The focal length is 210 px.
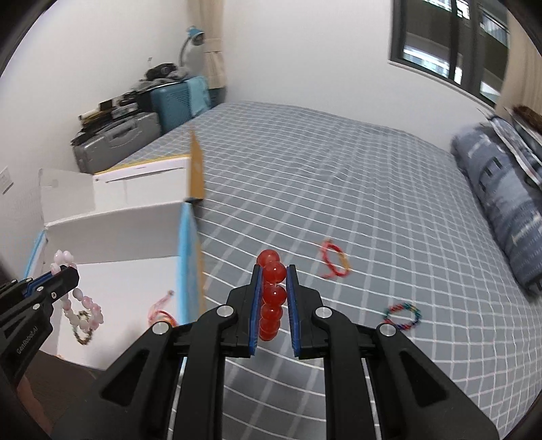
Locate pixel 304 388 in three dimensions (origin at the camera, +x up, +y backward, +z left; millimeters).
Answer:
(-217, -203, -36)

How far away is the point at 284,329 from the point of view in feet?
0.879

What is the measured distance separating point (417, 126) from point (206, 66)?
49.19 inches

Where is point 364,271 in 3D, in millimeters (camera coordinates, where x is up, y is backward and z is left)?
(-95, -353, -162)

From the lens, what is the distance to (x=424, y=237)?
436 millimetres

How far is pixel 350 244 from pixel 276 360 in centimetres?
27.0

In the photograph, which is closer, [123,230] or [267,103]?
[123,230]

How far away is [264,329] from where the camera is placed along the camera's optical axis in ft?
0.406

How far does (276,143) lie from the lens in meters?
0.799

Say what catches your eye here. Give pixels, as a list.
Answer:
- small red-and-yellow cord bracelet (334, 259)

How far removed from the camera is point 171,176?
0.478 metres

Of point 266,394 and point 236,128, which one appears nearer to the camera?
point 266,394

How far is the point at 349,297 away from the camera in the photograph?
31.1 centimetres

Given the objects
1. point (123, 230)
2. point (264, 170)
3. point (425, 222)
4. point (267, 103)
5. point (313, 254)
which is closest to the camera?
point (123, 230)

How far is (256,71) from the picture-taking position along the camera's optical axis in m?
1.016

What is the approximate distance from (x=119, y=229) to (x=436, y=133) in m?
1.356

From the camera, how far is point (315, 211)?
0.488 metres

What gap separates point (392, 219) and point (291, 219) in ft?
0.885
